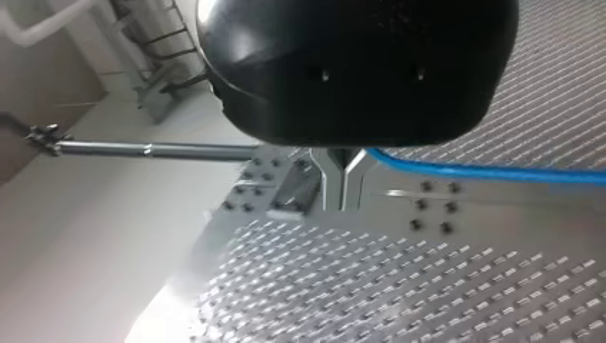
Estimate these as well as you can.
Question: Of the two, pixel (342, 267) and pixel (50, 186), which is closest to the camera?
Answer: pixel (342, 267)

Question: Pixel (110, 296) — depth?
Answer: 1.49 m

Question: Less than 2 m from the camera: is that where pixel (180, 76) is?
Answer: no

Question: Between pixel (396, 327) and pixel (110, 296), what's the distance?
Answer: 1.37 m

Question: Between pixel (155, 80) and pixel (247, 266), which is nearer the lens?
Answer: pixel (247, 266)

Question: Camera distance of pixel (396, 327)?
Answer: 0.37 m

